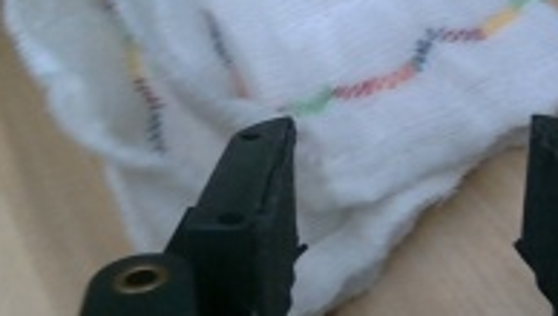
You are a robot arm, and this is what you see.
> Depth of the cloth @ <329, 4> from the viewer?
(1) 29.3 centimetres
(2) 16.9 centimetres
(2) 16.9 centimetres
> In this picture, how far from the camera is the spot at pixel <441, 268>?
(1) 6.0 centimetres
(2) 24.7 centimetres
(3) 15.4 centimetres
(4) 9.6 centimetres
(3) 15.4 centimetres
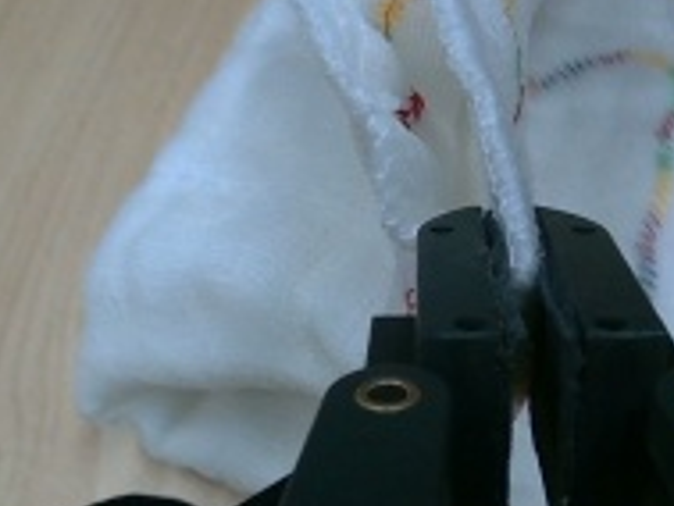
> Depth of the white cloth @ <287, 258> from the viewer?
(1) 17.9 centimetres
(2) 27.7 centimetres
(1) 17.9 centimetres
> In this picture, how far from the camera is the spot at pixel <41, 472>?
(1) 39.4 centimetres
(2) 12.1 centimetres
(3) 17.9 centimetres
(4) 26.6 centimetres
(3) 17.9 centimetres
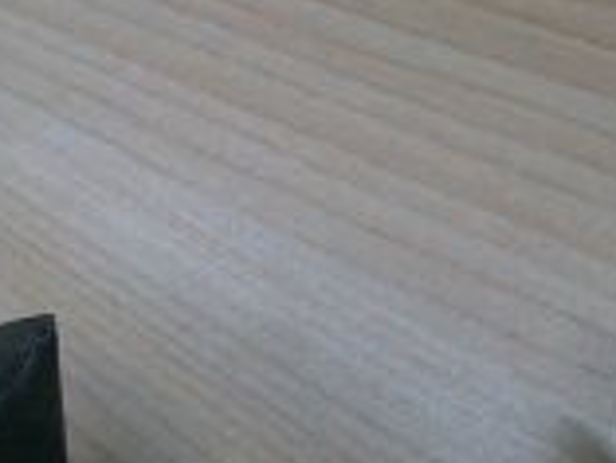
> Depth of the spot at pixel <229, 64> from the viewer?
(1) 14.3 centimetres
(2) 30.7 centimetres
(1) 14.3 centimetres
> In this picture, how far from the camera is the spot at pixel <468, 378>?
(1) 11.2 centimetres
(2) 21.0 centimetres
(1) 11.2 centimetres
